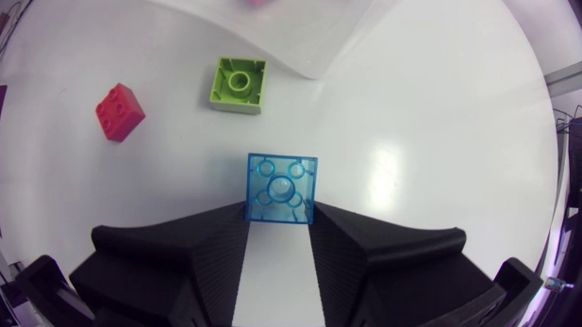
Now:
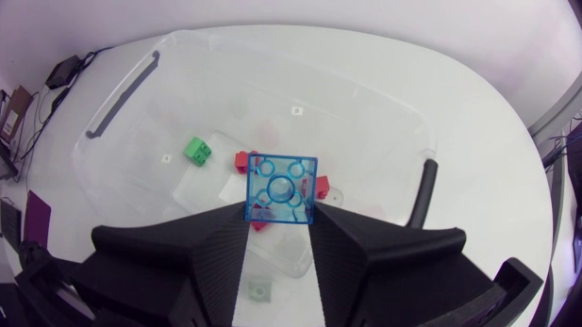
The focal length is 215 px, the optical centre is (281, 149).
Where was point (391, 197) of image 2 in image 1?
[432, 23]
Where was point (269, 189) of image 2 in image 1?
moved
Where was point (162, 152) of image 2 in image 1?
out of view
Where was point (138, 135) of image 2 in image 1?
out of view
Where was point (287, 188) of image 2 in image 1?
moved
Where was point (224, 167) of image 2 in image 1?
out of view
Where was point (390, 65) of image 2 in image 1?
out of view
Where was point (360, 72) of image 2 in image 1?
out of view
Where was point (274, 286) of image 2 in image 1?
[266, 88]
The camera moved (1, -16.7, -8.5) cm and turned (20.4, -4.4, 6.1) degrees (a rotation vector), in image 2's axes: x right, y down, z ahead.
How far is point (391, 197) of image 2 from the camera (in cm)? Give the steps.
Match in image 1: (432, 23)
Lens distortion: too large to triangulate
Estimated depth: about 28.1 cm
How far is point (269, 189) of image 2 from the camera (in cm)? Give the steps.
Match in image 1: it moved, so can't triangulate
Estimated depth: about 9.7 cm
